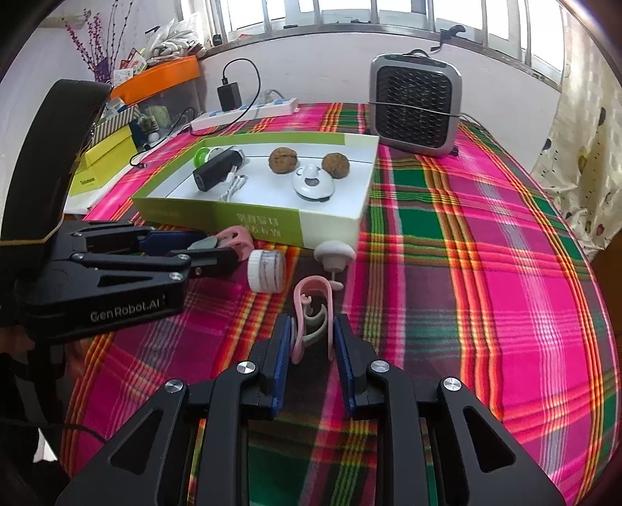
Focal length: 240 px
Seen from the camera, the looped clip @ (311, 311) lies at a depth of 13 centimetres.
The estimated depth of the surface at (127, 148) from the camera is 41 centimetres.
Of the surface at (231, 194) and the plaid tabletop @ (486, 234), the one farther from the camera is the surface at (231, 194).
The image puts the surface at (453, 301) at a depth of 13 centimetres.
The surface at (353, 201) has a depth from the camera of 20 centimetres.
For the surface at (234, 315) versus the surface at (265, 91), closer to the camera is the surface at (234, 315).
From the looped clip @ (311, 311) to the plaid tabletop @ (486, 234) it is 17 centimetres.
